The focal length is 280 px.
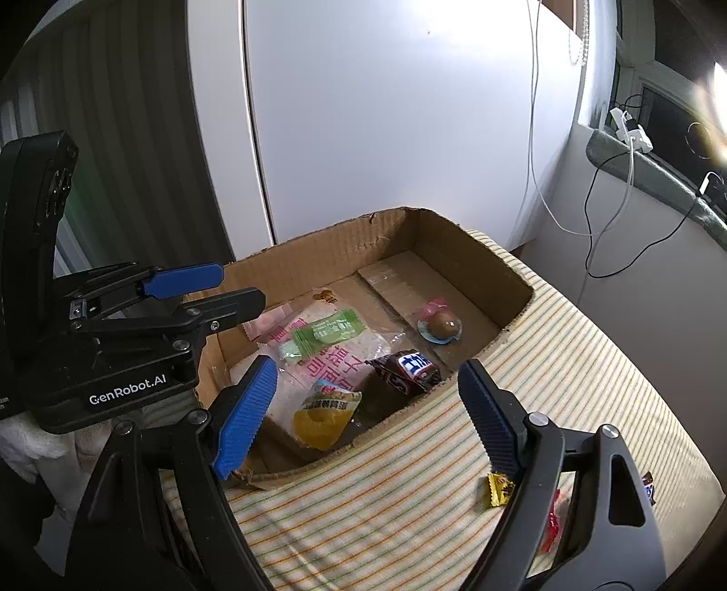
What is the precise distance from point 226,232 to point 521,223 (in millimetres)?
554

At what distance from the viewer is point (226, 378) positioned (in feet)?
0.583

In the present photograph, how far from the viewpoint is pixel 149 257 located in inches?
11.58

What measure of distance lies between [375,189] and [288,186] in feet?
0.309

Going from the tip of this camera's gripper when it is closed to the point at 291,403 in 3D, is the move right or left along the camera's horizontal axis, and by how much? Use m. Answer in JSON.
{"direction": "left", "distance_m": 0.048}

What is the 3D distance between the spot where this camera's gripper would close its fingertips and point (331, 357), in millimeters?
61

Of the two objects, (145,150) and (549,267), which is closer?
(145,150)

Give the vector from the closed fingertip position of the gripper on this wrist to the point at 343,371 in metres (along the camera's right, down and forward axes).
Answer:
(-0.015, 0.018, 0.047)

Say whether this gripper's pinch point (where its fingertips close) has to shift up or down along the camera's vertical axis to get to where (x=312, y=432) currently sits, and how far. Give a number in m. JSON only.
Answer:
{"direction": "down", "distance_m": 0.043}

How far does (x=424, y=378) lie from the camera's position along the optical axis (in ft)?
0.542

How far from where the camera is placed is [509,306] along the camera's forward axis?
0.235 meters

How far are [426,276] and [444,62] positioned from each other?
23.7 cm

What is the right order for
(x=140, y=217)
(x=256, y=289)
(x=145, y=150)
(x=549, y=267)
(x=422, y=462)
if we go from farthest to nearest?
(x=549, y=267) → (x=140, y=217) → (x=145, y=150) → (x=422, y=462) → (x=256, y=289)

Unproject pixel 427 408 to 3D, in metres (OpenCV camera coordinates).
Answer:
(0.049, 0.095, 0.200)

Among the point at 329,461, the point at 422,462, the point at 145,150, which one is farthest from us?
the point at 145,150

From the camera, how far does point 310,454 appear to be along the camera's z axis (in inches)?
5.55

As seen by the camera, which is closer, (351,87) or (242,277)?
(351,87)

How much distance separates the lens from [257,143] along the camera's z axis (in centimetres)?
18.5

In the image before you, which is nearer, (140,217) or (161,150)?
(161,150)

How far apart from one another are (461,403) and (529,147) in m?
0.423

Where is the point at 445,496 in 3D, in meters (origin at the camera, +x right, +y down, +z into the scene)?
(0.055, 0.145, 0.148)

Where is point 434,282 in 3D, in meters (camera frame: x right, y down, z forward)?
(0.074, -0.005, 0.295)

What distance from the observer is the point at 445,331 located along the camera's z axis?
0.763 ft

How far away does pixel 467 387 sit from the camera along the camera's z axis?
0.102 m

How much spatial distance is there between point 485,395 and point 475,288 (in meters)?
0.200

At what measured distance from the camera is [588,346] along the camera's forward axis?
0.755 feet

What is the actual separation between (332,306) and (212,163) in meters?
0.143
